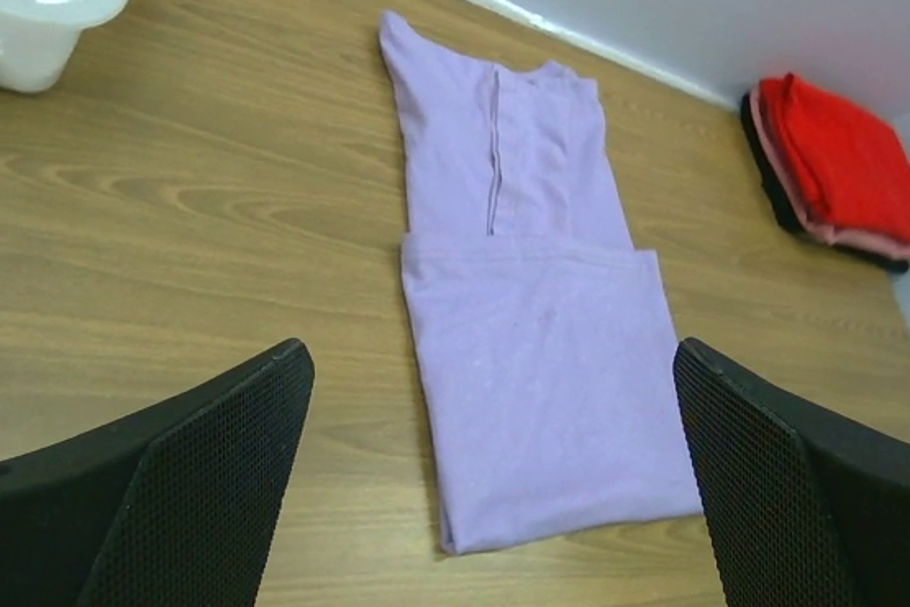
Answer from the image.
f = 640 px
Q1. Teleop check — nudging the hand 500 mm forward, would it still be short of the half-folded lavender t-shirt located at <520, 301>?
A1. nope

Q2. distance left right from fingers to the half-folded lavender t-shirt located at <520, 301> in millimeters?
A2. right by 10 mm

